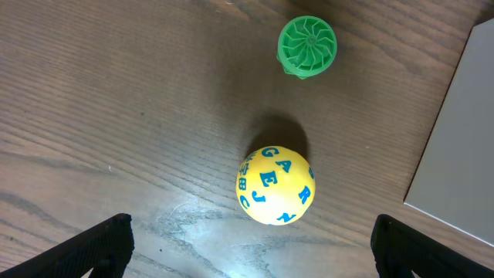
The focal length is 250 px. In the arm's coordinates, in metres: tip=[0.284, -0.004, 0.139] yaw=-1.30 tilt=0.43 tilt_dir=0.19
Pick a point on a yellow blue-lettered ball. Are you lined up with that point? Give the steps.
Yellow blue-lettered ball: at (275, 177)
Going straight down, the gripper lands at: (242, 179)
Error right in the picture: about 0.023 m
Error up in the picture: about 0.004 m
Picture right, in the arm's axes = (cos(yaw), sin(yaw)) = (cos(-1.30), sin(-1.30)) = (0.267, -0.964)
Picture up, in the arm's axes = (-sin(yaw), cos(yaw)) = (0.964, 0.267)
Move = error right * picture right + error up * picture up = 0.023 * (0.267, -0.964) + 0.004 * (0.964, 0.267) = (0.010, -0.021) m
New position = tip + move = (0.284, -0.004) + (0.010, -0.021) = (0.294, -0.025) m
Distance to move = sqrt(0.010^2 + (-0.021)^2) = 0.023 m
Lined up (within 0.02 m)? 0.023 >= 0.02, so no
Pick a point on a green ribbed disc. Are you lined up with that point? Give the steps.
Green ribbed disc: at (307, 47)
Going straight down, the gripper lands at: (242, 179)
Error right in the picture: about 0.056 m
Error up in the picture: about 0.111 m
Picture right, in the arm's axes = (cos(yaw), sin(yaw)) = (cos(-1.30), sin(-1.30)) = (0.267, -0.964)
Picture up, in the arm's axes = (-sin(yaw), cos(yaw)) = (0.964, 0.267)
Move = error right * picture right + error up * picture up = 0.056 * (0.267, -0.964) + 0.111 * (0.964, 0.267) = (0.122, -0.024) m
New position = tip + move = (0.284, -0.004) + (0.122, -0.024) = (0.406, -0.028) m
Distance to move = sqrt(0.122^2 + (-0.024)^2) = 0.124 m
Lined up (within 0.02 m)? 0.124 >= 0.02, so no
